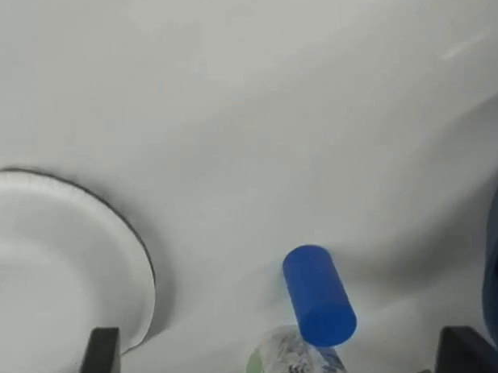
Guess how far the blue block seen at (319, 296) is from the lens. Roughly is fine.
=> 31 cm
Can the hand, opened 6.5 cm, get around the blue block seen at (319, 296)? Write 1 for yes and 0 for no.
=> 1
